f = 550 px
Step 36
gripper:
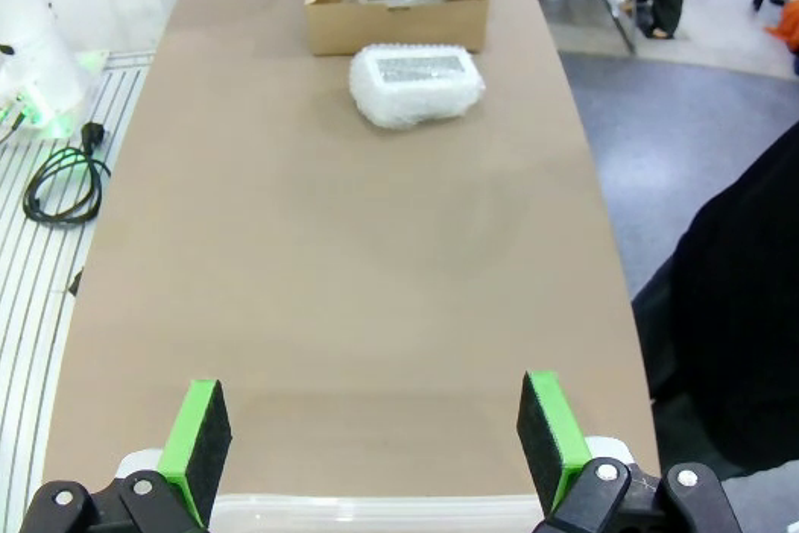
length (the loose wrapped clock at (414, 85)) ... 16.0 centimeters.
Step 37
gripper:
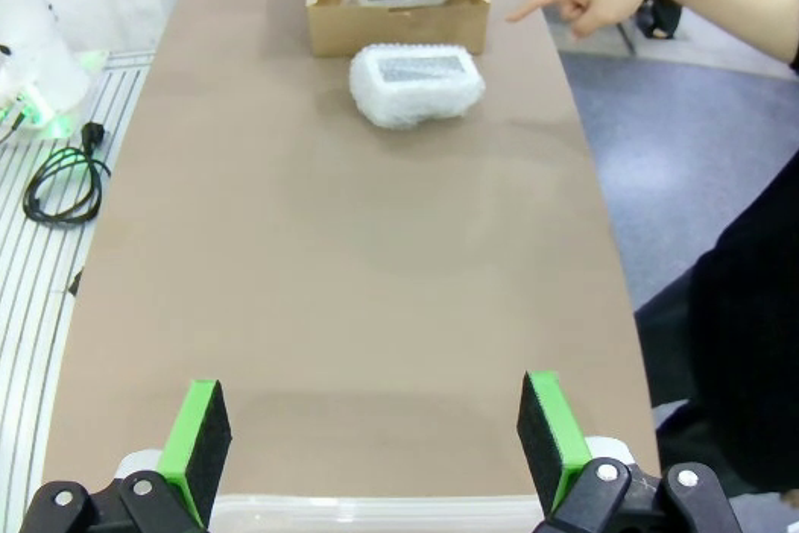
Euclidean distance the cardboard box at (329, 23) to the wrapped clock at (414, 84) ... 16.8 centimeters.
